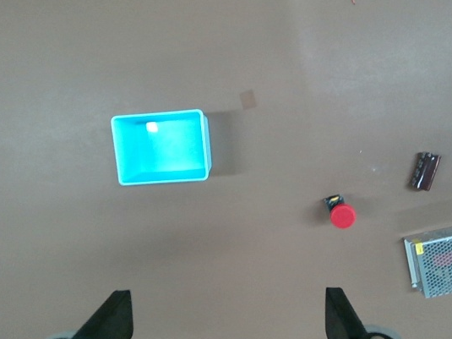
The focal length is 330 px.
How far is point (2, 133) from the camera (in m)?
0.589
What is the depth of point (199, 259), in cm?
60.1
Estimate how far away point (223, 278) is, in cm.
60.4
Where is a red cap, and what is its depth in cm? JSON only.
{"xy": [343, 213], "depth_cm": 49.8}
